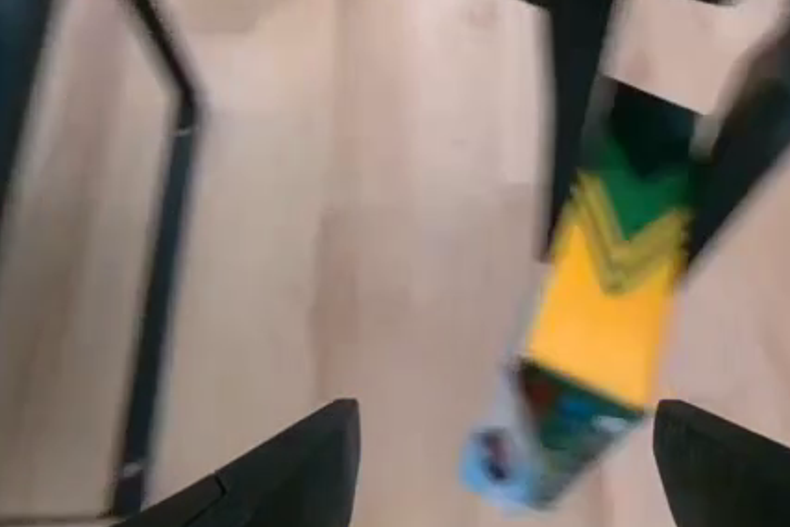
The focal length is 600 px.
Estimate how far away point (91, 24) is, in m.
0.32
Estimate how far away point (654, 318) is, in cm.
11.7
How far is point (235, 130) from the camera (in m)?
0.31
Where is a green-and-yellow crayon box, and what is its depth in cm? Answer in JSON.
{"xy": [576, 394], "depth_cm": 11.3}
